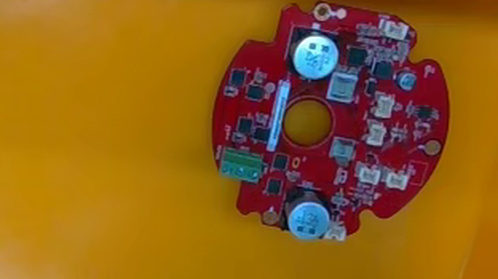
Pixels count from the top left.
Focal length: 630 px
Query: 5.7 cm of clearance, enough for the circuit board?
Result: no
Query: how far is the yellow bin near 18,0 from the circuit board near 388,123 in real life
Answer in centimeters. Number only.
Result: 14.9
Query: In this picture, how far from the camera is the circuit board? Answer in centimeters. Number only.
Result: 24.3
